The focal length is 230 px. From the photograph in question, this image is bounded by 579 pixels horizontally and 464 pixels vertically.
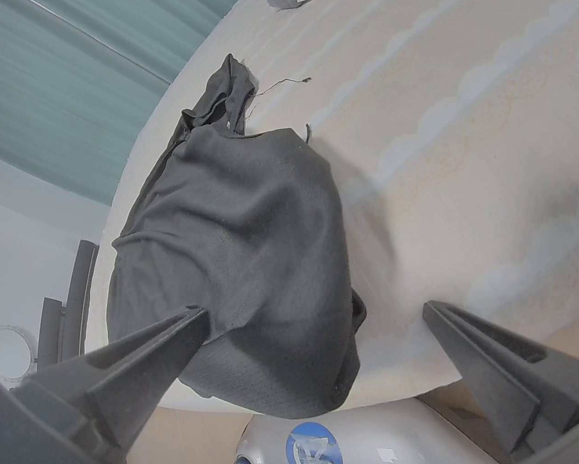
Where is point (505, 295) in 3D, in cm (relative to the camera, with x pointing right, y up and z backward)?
(8.2, -2.8, -6.9)

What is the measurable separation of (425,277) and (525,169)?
62mm

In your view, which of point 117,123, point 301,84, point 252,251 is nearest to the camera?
point 252,251

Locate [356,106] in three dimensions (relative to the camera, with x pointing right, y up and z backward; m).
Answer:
(0.044, 0.082, -0.136)

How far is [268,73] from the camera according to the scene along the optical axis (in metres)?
0.241

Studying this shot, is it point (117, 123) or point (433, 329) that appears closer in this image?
point (433, 329)

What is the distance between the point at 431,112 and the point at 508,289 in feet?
0.299

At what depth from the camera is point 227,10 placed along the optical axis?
1069 millimetres

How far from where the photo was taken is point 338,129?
0.143m

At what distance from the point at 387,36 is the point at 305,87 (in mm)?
83

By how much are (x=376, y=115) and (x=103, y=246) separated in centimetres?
111.7

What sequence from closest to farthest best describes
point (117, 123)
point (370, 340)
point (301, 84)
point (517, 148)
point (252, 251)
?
point (517, 148) → point (370, 340) → point (252, 251) → point (301, 84) → point (117, 123)

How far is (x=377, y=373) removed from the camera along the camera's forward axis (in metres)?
0.103

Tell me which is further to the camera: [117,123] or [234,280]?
[117,123]

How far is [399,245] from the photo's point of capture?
0.331 ft

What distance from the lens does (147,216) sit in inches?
14.61

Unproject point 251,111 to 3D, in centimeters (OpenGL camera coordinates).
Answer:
(-4.4, 13.1, -23.8)

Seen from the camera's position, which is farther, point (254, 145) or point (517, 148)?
point (254, 145)

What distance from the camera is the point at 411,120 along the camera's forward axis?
106mm

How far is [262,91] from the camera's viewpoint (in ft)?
0.776

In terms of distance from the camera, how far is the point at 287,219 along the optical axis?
0.134m

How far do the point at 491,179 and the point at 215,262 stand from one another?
0.183m

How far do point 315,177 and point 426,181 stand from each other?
0.059m
